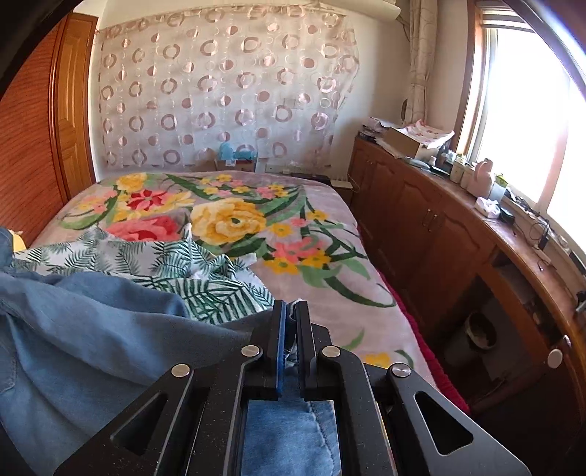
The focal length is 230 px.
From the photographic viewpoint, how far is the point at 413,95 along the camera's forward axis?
126.1cm

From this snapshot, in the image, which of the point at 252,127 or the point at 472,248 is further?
the point at 252,127

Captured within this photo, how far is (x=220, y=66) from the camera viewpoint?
1.21m

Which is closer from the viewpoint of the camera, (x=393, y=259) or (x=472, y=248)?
(x=472, y=248)

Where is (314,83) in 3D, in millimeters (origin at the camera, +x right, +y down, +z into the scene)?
(174, -1276, 1414)

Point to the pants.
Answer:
[92,330]

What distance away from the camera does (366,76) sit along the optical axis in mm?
1424

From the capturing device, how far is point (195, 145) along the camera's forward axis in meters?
1.56

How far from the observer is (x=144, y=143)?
142.7 centimetres

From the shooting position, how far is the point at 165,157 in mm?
1551

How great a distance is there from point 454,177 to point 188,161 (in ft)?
6.52

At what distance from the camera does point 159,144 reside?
146.8 centimetres

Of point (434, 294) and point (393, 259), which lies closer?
point (434, 294)

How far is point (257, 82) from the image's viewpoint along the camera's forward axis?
4.420 ft

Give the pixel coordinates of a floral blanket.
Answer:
(238, 220)

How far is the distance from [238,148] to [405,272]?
4.912 ft

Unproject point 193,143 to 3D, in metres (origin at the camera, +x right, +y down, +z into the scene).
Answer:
(-0.777, -0.834, 1.543)

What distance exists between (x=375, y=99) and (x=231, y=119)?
1.23 metres

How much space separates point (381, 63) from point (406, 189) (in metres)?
1.26
